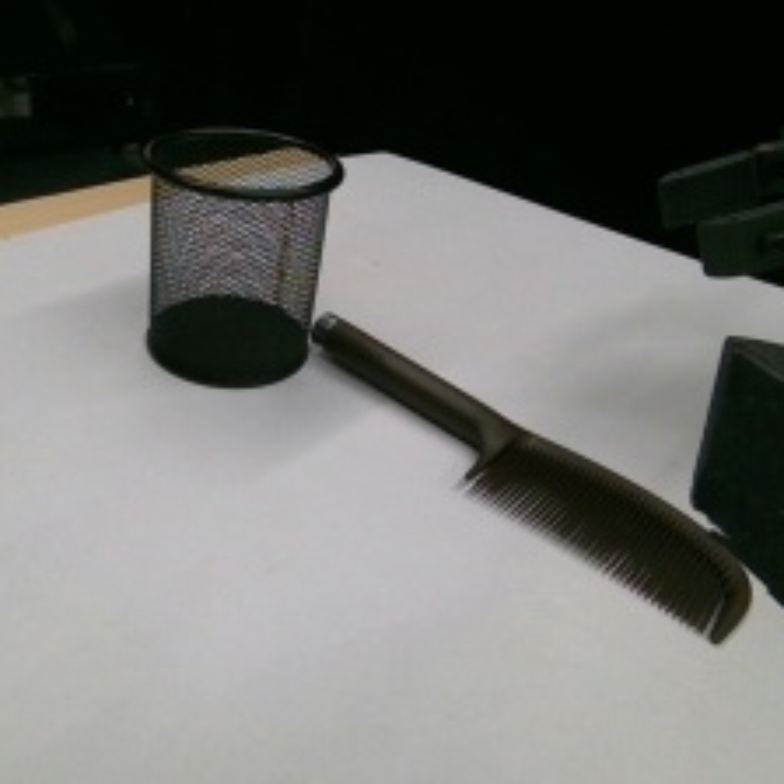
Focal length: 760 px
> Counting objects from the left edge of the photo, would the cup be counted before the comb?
yes
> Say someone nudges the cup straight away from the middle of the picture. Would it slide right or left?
left
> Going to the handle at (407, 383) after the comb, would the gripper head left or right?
left
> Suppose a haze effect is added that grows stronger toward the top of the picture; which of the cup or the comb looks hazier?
the cup
